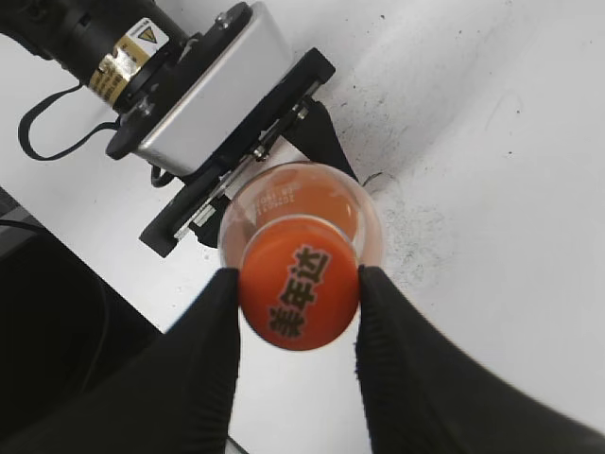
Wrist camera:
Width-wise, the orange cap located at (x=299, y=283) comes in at 2.7 centimeters.
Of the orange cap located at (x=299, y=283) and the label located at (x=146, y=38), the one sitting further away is the label.
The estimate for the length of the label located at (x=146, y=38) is 4.4 centimeters.
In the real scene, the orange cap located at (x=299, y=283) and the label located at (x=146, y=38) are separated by 16.5 centimeters, point to point.
